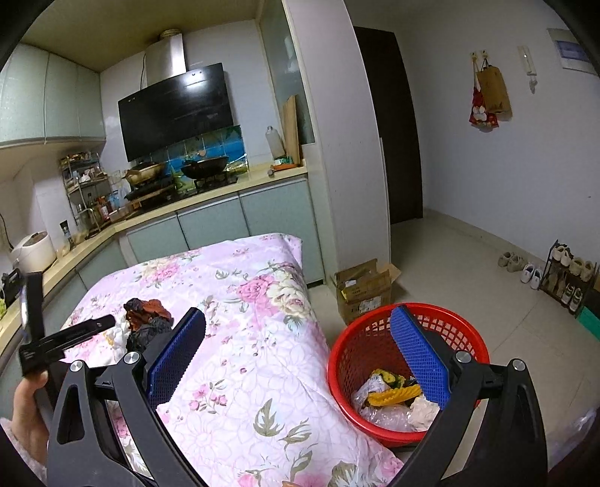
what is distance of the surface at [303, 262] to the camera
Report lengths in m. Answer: Roughly 1.422 metres
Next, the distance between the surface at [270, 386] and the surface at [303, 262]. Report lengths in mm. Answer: Roughly 1211 millimetres
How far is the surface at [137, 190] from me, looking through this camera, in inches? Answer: Roughly 45.4 inches
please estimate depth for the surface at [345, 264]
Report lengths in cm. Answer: Roughly 117.3 centimetres
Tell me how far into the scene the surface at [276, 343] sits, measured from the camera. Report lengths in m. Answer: Roughly 0.274 metres
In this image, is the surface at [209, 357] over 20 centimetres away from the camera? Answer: Yes
